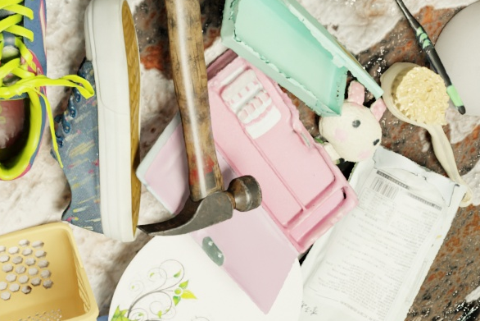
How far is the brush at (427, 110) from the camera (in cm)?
87.9
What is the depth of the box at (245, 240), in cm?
75.9
